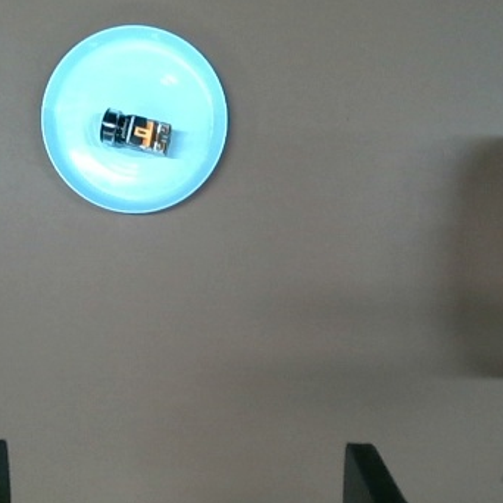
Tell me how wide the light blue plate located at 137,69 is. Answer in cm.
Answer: 18.6
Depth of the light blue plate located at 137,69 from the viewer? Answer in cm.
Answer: 58.1
